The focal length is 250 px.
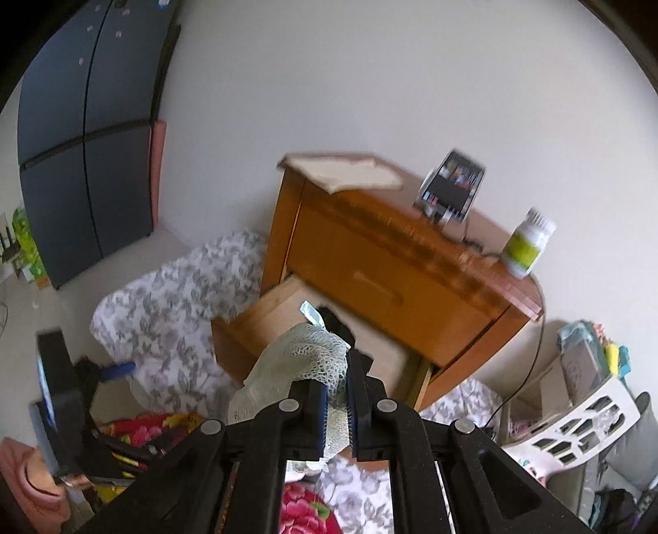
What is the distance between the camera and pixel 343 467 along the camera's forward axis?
0.480m

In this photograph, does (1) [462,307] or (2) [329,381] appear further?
(1) [462,307]

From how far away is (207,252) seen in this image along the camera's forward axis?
856mm

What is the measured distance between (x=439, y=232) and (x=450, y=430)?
0.970ft

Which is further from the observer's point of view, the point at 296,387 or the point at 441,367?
the point at 441,367

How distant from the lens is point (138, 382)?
45.3cm

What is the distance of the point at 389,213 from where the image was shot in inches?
12.97

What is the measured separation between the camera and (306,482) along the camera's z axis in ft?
1.421

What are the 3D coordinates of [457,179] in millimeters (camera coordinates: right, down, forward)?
(205, -180, 350)

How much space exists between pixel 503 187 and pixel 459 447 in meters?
0.707

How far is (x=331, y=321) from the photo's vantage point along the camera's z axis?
533mm

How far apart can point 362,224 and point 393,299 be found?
0.139 meters

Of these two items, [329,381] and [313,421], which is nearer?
[313,421]

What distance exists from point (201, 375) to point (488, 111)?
1.004 meters

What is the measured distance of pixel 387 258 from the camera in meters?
0.394

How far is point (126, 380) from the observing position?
0.440 metres

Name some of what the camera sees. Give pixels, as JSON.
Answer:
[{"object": "pale green underwear", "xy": [304, 361]}]

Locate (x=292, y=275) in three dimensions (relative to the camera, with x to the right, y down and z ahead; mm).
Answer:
(-89, -30, 549)
